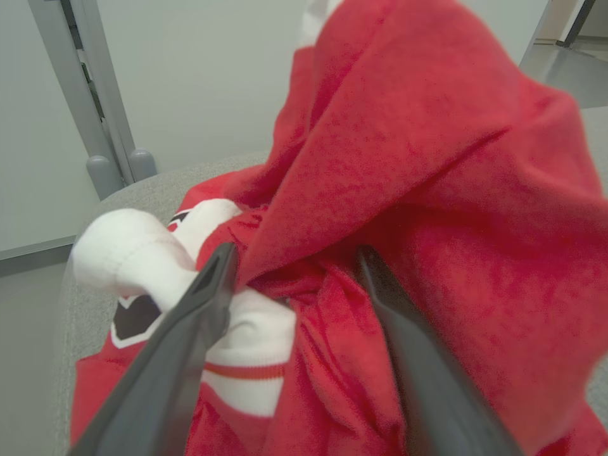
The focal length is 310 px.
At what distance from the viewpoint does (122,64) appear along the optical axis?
1.474 ft

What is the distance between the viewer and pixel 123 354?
0.401 ft

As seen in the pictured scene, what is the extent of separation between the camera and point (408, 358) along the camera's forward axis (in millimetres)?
71

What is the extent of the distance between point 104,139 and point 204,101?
0.601 feet

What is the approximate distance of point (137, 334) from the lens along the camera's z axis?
12.0cm

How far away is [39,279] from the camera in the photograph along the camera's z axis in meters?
0.583

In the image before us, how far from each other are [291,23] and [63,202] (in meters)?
0.517

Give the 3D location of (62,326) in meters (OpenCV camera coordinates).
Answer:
(-0.170, 0.070, 0.204)

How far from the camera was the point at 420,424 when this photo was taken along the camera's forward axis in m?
0.063

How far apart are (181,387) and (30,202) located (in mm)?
646

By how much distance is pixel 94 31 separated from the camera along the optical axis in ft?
1.344

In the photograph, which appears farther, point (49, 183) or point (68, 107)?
point (49, 183)

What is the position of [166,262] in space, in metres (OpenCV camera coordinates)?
(-0.047, 0.012, 0.103)

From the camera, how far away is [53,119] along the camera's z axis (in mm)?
452

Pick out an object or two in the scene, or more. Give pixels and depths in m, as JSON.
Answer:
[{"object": "white sleeve", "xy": [132, 253], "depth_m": 0.101}]

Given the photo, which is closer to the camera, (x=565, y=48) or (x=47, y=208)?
(x=47, y=208)

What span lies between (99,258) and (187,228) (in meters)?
0.049

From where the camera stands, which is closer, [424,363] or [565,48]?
[424,363]
